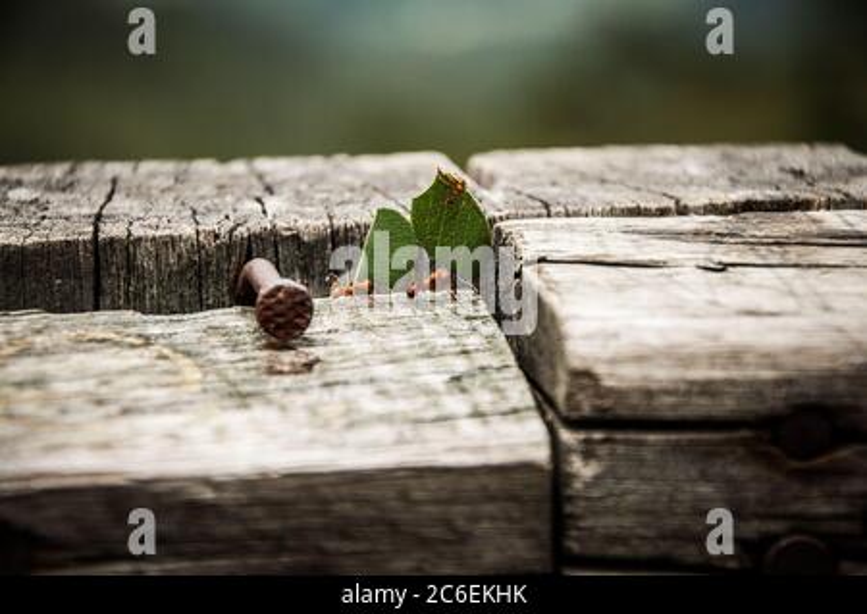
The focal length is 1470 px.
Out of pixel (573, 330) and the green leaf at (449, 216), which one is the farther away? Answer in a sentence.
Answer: The green leaf at (449, 216) is more distant.
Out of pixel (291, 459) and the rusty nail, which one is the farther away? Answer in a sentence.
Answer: The rusty nail is more distant.
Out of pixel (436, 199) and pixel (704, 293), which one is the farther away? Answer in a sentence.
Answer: Pixel (436, 199) is more distant.
